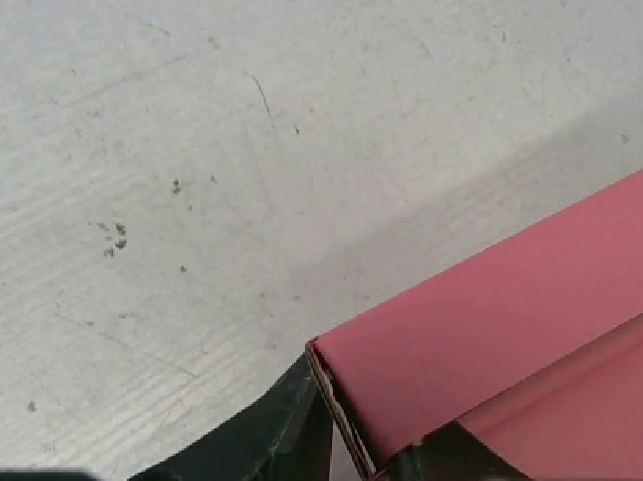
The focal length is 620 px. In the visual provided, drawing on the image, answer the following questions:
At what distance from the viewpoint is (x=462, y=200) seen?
0.227 m

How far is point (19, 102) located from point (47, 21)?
0.107 feet

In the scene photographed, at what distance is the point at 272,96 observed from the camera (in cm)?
23.0

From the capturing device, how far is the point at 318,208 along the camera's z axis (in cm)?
21.7

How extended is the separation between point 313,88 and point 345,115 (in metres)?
0.015

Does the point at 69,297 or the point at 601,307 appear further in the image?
the point at 69,297

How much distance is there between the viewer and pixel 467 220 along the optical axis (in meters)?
0.224

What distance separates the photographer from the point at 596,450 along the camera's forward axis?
6.33 inches

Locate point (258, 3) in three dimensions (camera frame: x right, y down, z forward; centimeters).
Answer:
(-2.3, -8.8, 24.2)

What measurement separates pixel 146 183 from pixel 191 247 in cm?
2.6

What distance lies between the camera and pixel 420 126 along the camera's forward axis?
234mm

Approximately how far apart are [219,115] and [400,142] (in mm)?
65

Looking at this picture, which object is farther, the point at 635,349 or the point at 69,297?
the point at 69,297

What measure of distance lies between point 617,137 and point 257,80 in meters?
0.145

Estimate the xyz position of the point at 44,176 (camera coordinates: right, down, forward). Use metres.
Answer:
(-0.088, -0.020, 0.208)

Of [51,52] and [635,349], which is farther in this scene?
[51,52]

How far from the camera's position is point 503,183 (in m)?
0.231

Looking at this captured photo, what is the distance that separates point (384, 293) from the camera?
0.210 m

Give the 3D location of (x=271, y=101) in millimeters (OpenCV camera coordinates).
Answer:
(-17, -49, 229)

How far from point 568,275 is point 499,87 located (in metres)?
0.159

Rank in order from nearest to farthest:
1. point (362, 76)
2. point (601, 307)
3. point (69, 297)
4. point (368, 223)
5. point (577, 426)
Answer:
point (601, 307) < point (577, 426) < point (69, 297) < point (368, 223) < point (362, 76)

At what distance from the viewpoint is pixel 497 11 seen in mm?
258

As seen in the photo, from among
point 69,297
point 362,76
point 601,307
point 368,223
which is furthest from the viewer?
point 362,76
